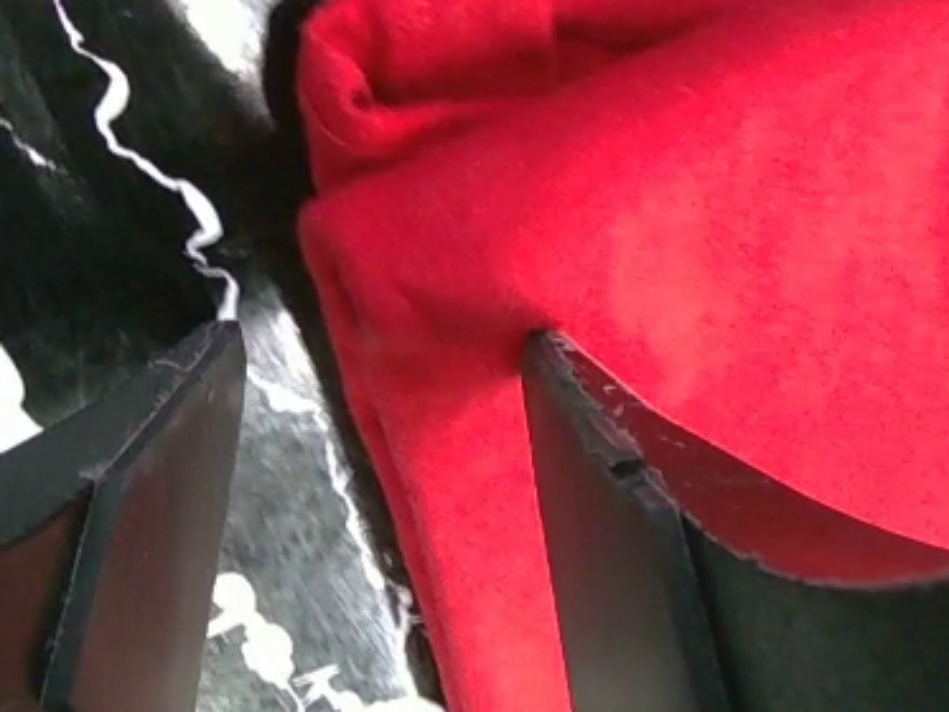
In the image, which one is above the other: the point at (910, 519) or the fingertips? the fingertips
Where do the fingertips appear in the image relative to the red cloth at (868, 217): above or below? below
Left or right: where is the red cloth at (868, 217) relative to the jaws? right
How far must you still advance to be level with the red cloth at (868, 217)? 2.4 cm
